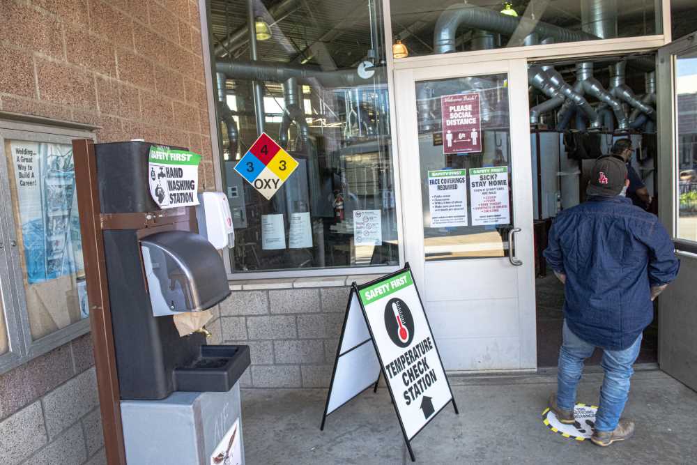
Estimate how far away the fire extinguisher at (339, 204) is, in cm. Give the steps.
Endpoints: (338, 190), (339, 222)
True size ≈ 22.9 cm
Apparent size = √((339 − 338)² + (222 − 190)²) = 32 px
Focal length ≈ 500 px
Distance = focal length × true size ÷ apparent size = 500 × 22.9 ÷ 32 = 357.8 cm
